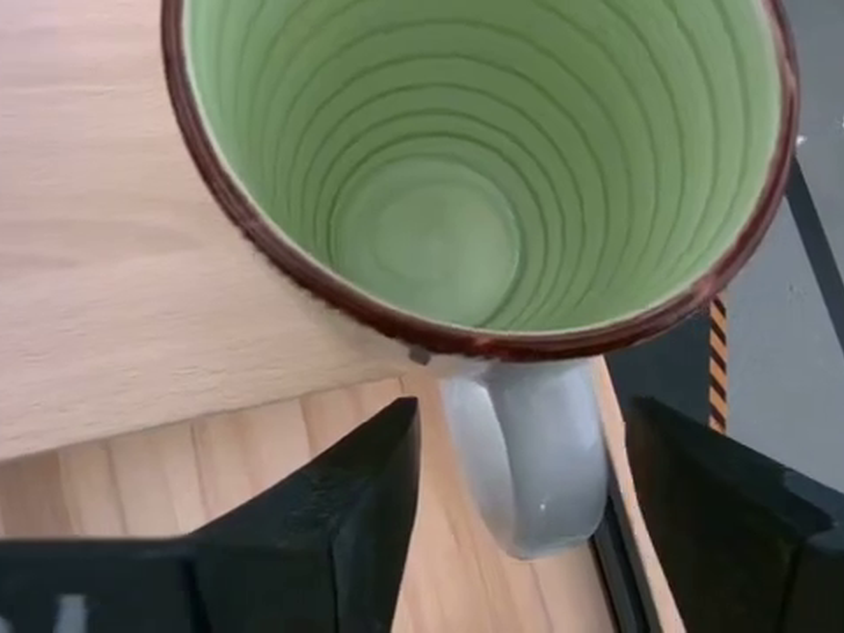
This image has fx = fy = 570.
gripper-frame vertical shift to the green mug seen at [480, 159] (cm; positive means up) ... +4.4
the green mug seen at [480, 159] offset left or right of the gripper (cm; positive means right) ... -0.9
the green mug seen at [480, 159] offset from the gripper tips along pointing direction (cm) ... 4.3
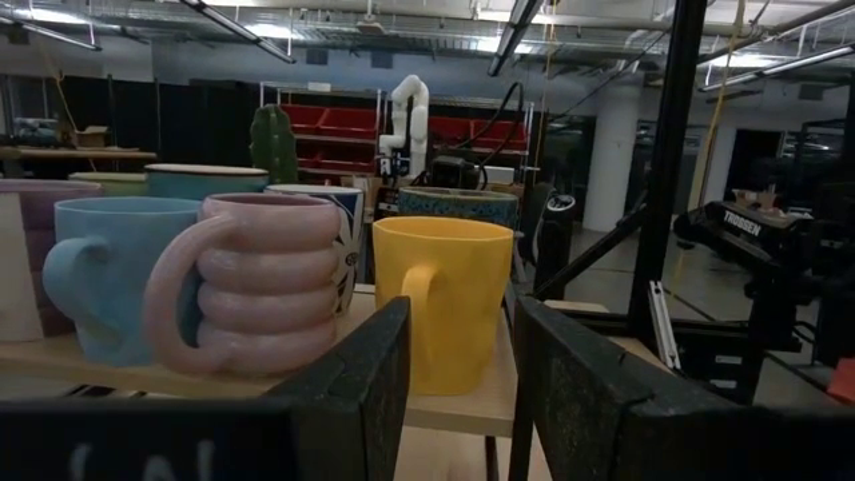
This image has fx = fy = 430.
the orange mug seen at [441, 314] offset left or right of the gripper (cm; count right as positive) ... -0.4
the orange mug seen at [441, 314] offset from the gripper tips along pointing direction (cm) ... 11.9
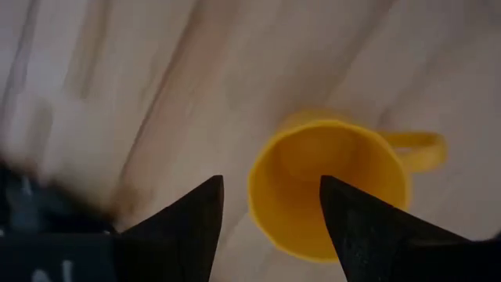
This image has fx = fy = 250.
the yellow-orange ceramic mug seen at [304, 191] offset left or right of the gripper (cm; count right as positive) ... +3.4
the yellow-orange ceramic mug seen at [304, 191] offset from the gripper tips along pointing direction (cm) ... 9.3
